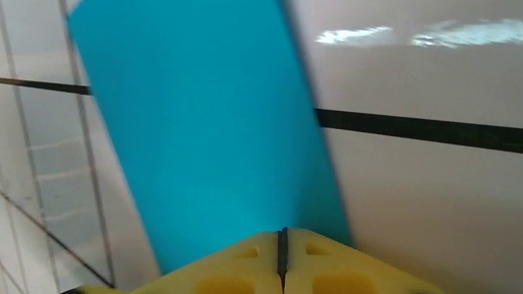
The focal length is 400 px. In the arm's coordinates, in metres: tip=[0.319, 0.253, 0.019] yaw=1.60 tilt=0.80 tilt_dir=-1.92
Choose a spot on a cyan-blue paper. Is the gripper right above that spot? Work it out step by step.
Cyan-blue paper: pixel (183, 37)
Where the gripper would land: (304, 240)
Offset right in the image ≈ -0.040 m
Offset up in the image ≈ 0.049 m
Image right, in the arm's axes = (cos(yaw), sin(yaw)) = (cos(1.60), sin(1.60)) = (-0.029, 1.000)
Image up, in the arm's axes = (-sin(yaw), cos(yaw)) = (-1.000, -0.029)
Move = offset right * image right + offset up * image up = -0.040 * (-0.029, 1.000) + 0.049 * (-1.000, -0.029) = (-0.048, -0.041) m
Goal = tip + move = (0.319, 0.253) + (-0.048, -0.041) = (0.271, 0.212) m
Length of the move = sqrt((-0.048)^2 + (-0.041)^2) = 0.063 m
Lined up (within 0.02 m)? 0.063 >= 0.02, so no
